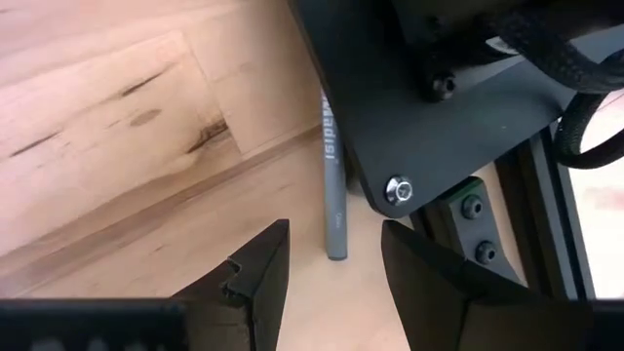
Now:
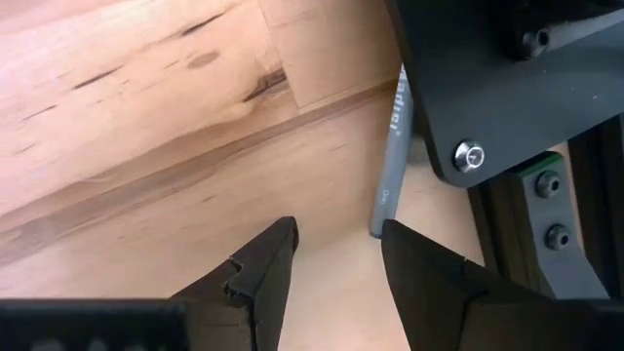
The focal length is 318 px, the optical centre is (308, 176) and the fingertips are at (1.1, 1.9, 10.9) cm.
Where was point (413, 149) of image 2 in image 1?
[350, 185]
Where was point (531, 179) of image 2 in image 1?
[457, 204]
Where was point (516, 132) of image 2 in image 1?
[438, 164]
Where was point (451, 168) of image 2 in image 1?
[384, 202]
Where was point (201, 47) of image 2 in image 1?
[142, 105]
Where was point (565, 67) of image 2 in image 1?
[474, 106]
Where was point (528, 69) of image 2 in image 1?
[442, 110]
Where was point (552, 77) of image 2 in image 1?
[463, 115]
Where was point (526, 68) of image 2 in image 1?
[440, 109]
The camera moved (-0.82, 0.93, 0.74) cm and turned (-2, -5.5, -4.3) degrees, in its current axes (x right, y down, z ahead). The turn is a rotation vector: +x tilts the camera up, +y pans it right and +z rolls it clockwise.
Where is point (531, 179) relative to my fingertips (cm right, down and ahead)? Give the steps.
Same point in image 1: (457, 204)
Lens distortion: small
Without the rotation = (457, 204) rotated by (2, 5.5, 4.3) degrees = (493, 207)
Parallax in x = 493 - 531 = -38 px
Pixels from centre = 493 - 308 = 185 px
Depth = (focal length * move right - pixels from centre * move ahead) / parallax = (318 * (-0.82) - 185 * 0.74) / (-38) = (-260.76 - 136.9) / (-38) = -397.66 / (-38) = 10.5 cm
Right of the camera = (x - centre x) * depth / focal length = (531 - 308) * 10.5 / 318 = 7.4 cm
Down from the camera = (y - centre y) * depth / focal length = (179 - 176) * 10.5 / 318 = 0.1 cm
Offset = (right, down, depth) - fingertips = (7.4, 0.1, 10.5) - (1.1, 1.9, 10.9) = (6.3, -1.8, -0.4) cm
Between the fingers? no
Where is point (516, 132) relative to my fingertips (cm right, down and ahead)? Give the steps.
Same point in image 1: (438, 164)
Lens distortion: small
Without the rotation = (438, 164) rotated by (2, 5.5, 4.3) degrees = (476, 163)
Parallax in x = 476 - 516 = -40 px
Pixels from centre = 476 - 308 = 168 px
Depth = (focal length * move right - pixels from centre * move ahead) / parallax = (318 * (-0.82) - 168 * 0.74) / (-40) = (-260.76 - 124.32) / (-40) = -385.08 / (-40) = 9.6 cm
Right of the camera = (x - centre x) * depth / focal length = (516 - 308) * 9.6 / 318 = 6.3 cm
Down from the camera = (y - centre y) * depth / focal length = (132 - 176) * 9.6 / 318 = -1.3 cm
Offset = (right, down, depth) - fingertips = (6.3, -1.3, 9.6) - (1.1, 1.9, 10.9) = (5.2, -3.2, -1.3) cm
Between the fingers? no
